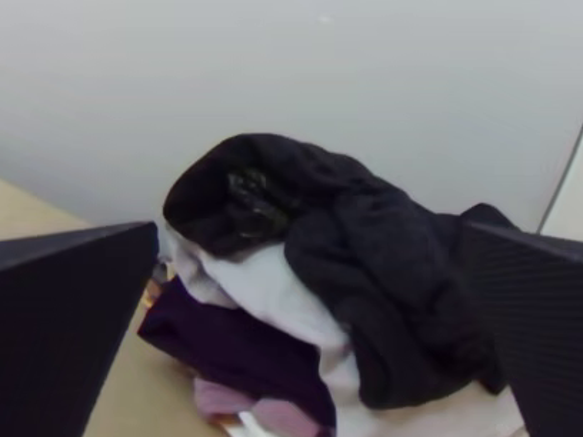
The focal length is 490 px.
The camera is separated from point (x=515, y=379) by 85 millimeters.
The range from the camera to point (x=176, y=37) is 551 millimeters.
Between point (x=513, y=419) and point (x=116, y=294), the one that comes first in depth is point (x=116, y=294).
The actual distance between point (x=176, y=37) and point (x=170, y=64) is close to 34 millimeters.
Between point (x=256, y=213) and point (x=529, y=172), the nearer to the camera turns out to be point (x=256, y=213).
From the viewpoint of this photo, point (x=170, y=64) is 560 millimeters away.
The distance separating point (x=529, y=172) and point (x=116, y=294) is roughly 735 millimeters.
